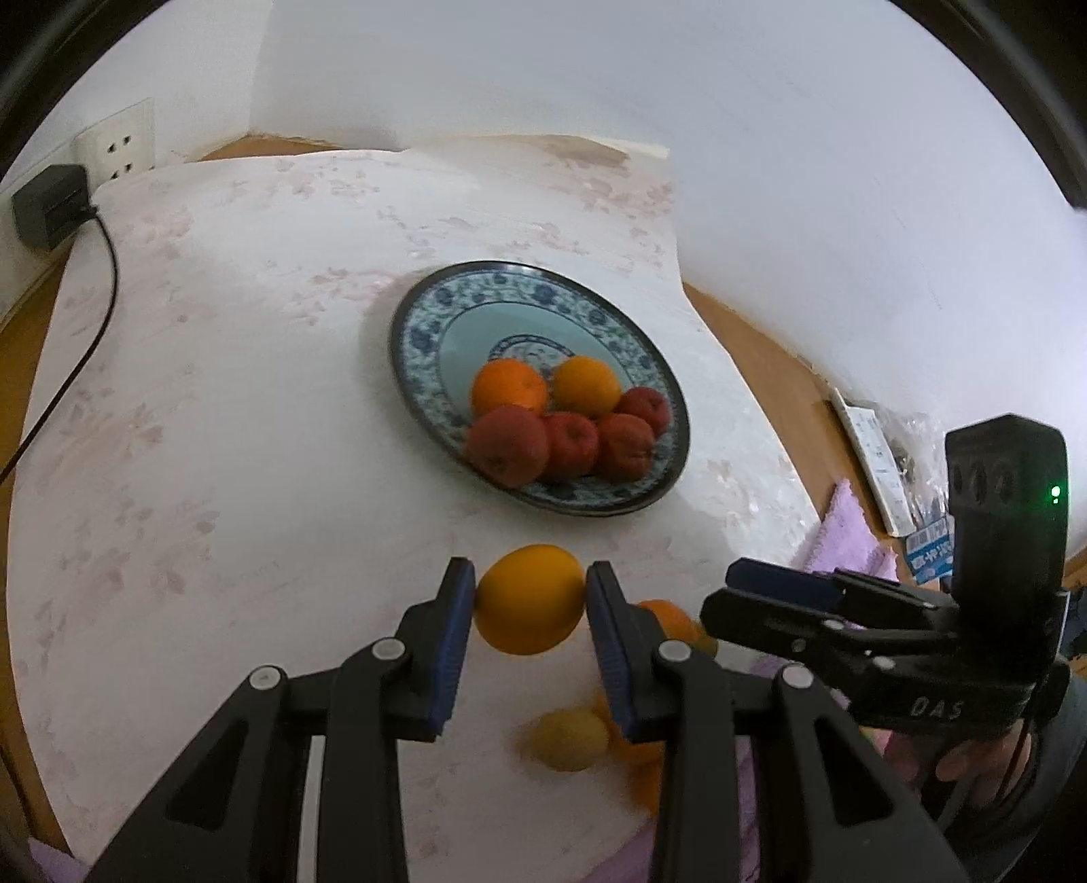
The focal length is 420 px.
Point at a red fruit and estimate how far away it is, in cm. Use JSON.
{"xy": [571, 433], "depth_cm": 18.0}
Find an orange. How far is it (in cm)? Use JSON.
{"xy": [503, 381], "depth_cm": 17.9}
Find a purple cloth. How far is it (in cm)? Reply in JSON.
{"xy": [847, 544], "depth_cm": 28.3}
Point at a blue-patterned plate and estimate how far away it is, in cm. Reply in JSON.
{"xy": [473, 314], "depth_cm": 23.5}
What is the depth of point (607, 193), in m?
0.343
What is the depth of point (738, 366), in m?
0.361
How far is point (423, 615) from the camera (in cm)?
9.4
